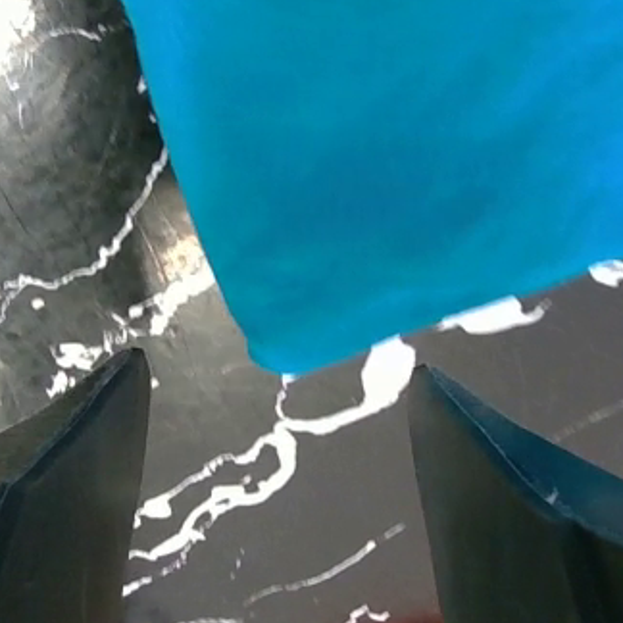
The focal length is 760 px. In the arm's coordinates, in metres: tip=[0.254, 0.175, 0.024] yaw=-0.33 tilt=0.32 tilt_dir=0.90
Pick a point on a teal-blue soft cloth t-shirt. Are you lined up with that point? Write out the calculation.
Teal-blue soft cloth t-shirt: at (470, 58)
Where the gripper would land: (269, 358)
Offset right in the image ≈ 0.034 m
Offset up in the image ≈ 0.060 m
Image right, in the arm's axes = (cos(yaw), sin(yaw)) = (cos(-0.33), sin(-0.33)) = (0.946, -0.324)
Image up, in the arm's axes = (-sin(yaw), cos(yaw)) = (0.324, 0.946)
Move = offset right × image right + offset up × image up = 0.034 × (0.946, -0.324) + 0.060 × (0.324, 0.946) = (0.052, 0.046) m
Goal = tip + move = (0.254, 0.175) + (0.052, 0.046) = (0.306, 0.221) m
Distance to move = √(0.052² + 0.046²) = 0.069 m
Lined up (within 0.02 m)? 0.069 ≥ 0.02, so no
